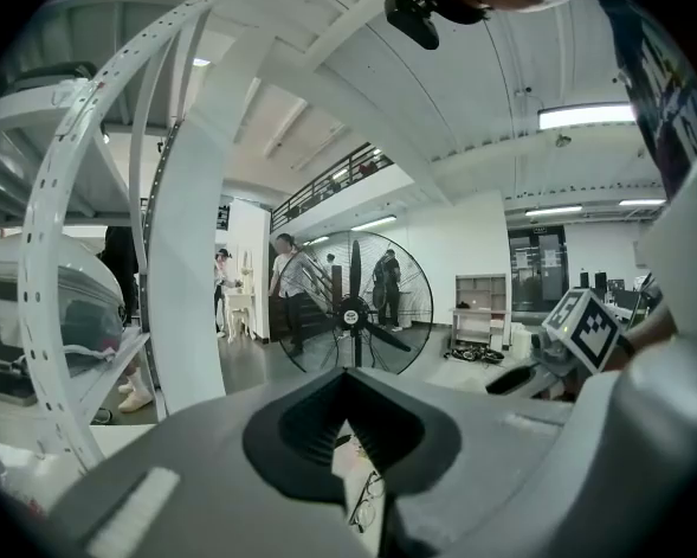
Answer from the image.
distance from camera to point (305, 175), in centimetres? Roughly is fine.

Around 602 centimetres.

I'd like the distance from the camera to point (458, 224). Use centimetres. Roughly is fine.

The depth is 294 centimetres.

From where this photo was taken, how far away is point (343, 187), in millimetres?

It's about 3558 millimetres away.

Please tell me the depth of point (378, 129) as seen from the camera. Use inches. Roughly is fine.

It's roughly 55 inches from the lens.

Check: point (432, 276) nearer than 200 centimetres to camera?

No.

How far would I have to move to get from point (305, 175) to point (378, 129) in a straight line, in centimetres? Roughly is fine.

554 centimetres

